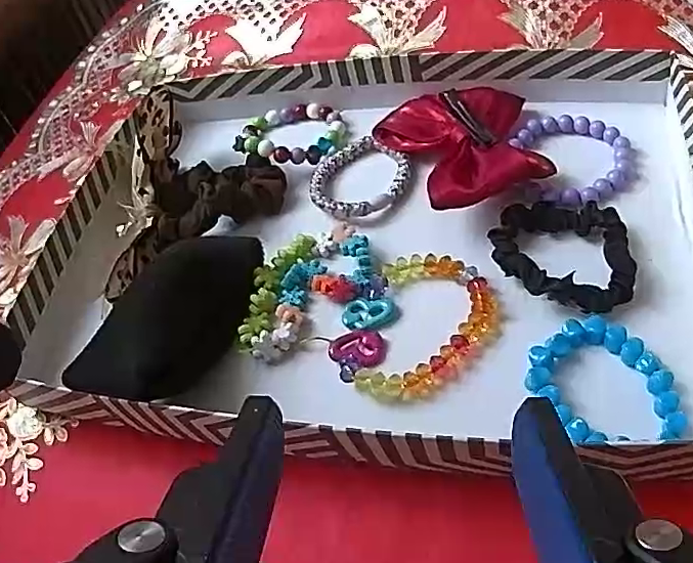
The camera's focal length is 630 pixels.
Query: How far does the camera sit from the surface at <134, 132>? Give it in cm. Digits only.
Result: 38.2
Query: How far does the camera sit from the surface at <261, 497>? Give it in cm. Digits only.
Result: 10.2
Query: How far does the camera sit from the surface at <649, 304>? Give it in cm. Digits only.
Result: 24.7
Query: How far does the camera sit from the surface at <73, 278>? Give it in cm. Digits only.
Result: 33.0
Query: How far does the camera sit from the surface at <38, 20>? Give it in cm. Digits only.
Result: 62.9
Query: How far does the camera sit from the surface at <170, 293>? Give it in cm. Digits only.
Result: 25.8
